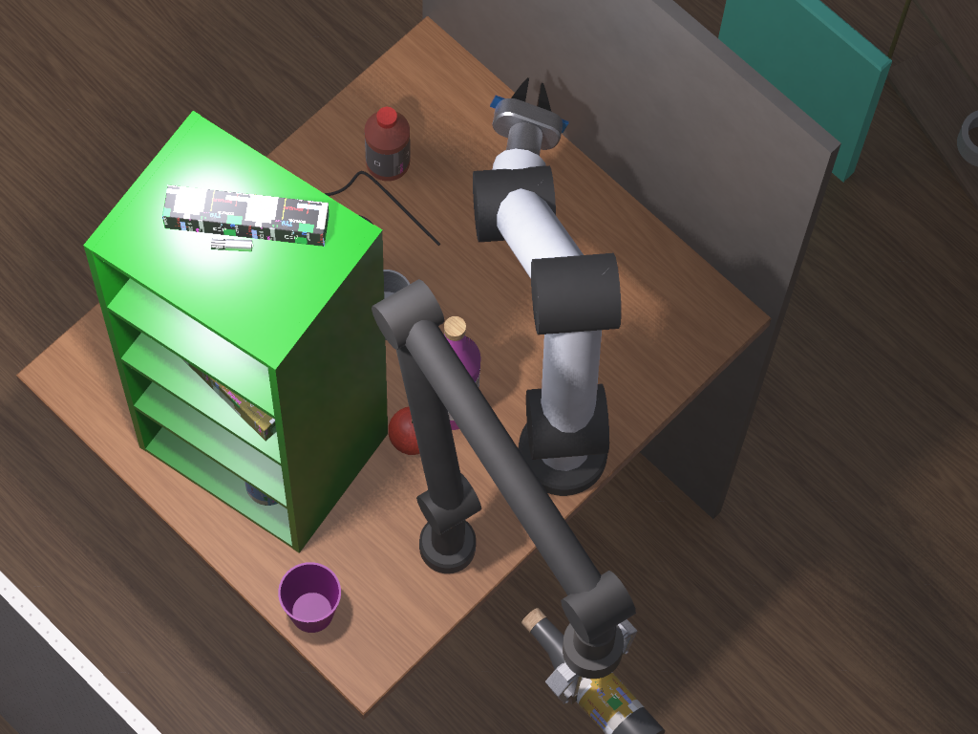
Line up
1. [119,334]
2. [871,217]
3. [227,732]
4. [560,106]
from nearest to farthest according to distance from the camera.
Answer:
[119,334] → [560,106] → [227,732] → [871,217]

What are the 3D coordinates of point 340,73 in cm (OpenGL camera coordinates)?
(-28.8, 57.0, -514.2)

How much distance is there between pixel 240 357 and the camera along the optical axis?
11.014ft

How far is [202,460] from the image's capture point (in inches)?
151.79

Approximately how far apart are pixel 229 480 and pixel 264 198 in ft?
2.429

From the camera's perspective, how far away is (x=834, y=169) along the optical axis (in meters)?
5.068

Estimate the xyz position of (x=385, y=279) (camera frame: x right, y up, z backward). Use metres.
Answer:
(-0.154, 0.130, -3.930)

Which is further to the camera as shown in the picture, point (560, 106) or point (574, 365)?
point (560, 106)

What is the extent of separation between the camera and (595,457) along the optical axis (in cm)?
384.8

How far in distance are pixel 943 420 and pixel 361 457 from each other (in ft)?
4.878

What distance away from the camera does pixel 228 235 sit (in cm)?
322.9

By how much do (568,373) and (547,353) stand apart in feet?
0.131

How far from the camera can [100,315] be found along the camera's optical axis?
3.950m

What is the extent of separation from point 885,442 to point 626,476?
48.6 centimetres

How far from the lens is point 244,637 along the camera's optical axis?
15.454ft

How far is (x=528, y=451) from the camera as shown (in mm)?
3849

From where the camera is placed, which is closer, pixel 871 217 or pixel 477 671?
pixel 477 671
